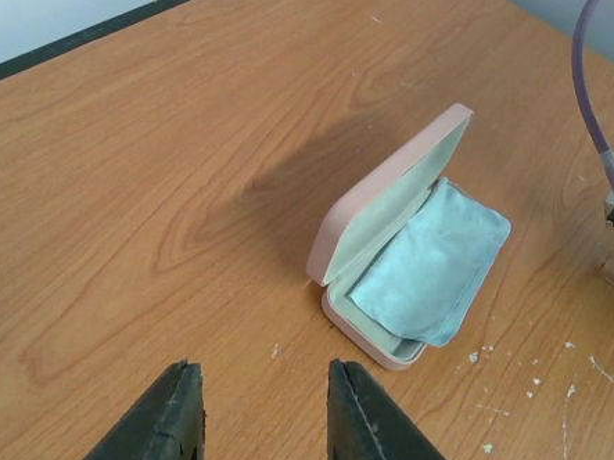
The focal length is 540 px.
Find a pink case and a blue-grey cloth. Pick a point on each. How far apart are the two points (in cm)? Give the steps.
Pink case: at (343, 261), depth ≈ 33.5 cm
Blue-grey cloth: at (420, 287), depth ≈ 36.9 cm
Gap in the image plane ≈ 6.2 cm
Depth gap = 36.9 − 33.5 = 3.4 cm
Straight-line distance = √(gap in the image plane² + depth gap²) = √(6.2² + 3.4²) = 7.1 cm
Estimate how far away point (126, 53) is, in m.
0.456
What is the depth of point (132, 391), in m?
0.291
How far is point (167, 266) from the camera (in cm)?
34.1
